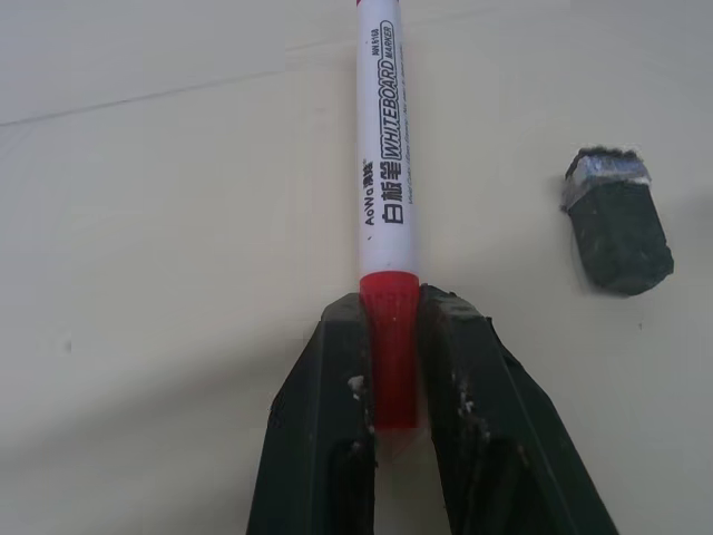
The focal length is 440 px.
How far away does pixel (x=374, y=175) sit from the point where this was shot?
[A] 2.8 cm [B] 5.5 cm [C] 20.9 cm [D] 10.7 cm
D
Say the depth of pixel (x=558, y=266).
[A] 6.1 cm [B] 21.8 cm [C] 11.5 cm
C
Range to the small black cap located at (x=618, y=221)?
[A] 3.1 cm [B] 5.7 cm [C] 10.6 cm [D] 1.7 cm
C
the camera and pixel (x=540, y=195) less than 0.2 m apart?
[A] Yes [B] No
A
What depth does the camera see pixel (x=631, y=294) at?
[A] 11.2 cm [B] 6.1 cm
A
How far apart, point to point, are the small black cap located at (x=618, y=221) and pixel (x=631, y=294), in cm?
2.0 cm
